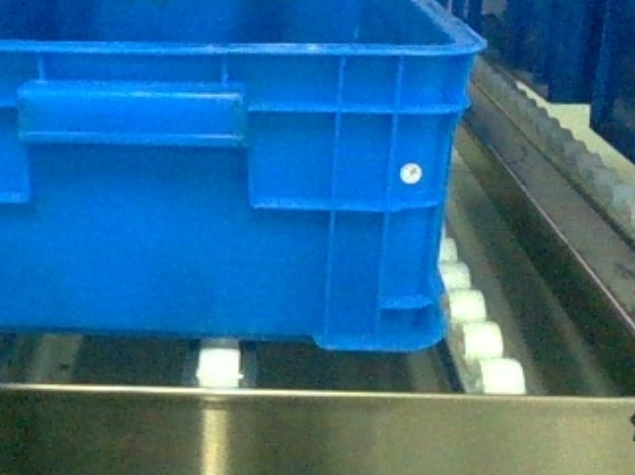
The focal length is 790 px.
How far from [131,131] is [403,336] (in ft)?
0.588

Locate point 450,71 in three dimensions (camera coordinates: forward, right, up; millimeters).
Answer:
(365, 60, 76)

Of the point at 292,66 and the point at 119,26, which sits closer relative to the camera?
the point at 292,66

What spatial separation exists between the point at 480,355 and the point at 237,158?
177 mm

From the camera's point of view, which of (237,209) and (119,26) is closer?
(237,209)

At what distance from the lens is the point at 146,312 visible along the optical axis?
413mm

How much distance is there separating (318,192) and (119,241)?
0.103 m

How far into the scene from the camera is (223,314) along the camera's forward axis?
416 mm

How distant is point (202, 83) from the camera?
0.353 m

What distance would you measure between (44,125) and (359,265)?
0.169 m

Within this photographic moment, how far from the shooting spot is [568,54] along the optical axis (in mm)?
884

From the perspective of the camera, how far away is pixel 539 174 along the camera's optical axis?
26.31 inches

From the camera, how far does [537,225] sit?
23.14 inches

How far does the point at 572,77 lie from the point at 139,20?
0.464 meters

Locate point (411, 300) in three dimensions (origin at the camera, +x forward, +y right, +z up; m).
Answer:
(0.413, 0.047, -0.032)

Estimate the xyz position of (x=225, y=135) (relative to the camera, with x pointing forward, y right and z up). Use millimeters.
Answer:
(350, -42, 46)

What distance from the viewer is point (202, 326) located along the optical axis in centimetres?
42.0

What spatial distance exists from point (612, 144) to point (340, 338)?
484mm

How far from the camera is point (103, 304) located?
410 millimetres

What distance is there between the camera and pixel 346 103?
0.365 m
